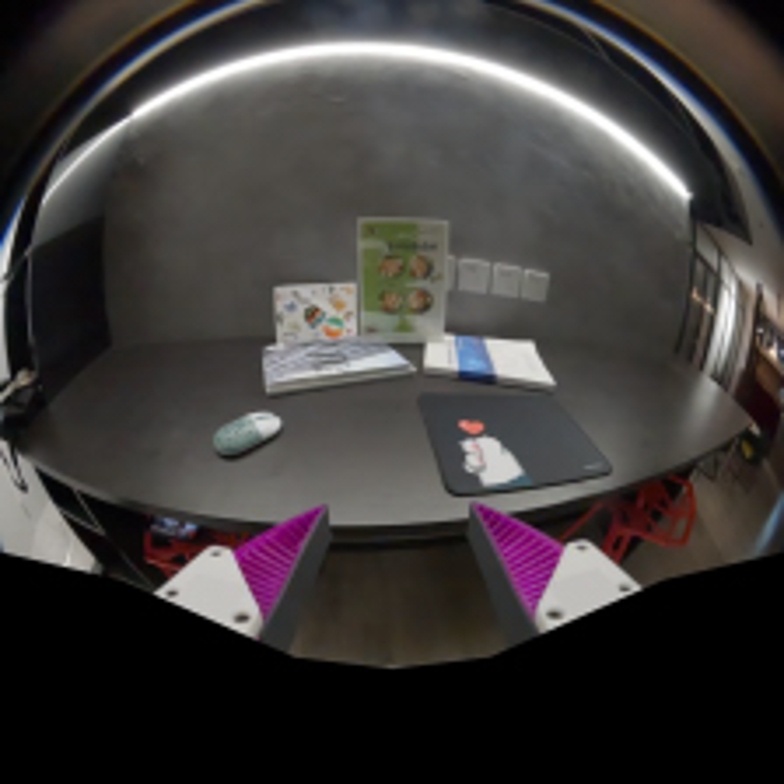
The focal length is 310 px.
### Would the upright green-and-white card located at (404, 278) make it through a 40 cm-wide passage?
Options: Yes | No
Yes

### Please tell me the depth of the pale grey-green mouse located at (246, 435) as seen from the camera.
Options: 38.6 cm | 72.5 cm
38.6 cm

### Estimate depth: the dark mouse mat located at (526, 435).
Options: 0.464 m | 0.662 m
0.464 m

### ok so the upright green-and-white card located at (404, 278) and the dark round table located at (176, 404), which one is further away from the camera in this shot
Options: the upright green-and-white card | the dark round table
the upright green-and-white card

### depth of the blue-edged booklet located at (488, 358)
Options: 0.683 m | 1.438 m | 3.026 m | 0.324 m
0.683 m

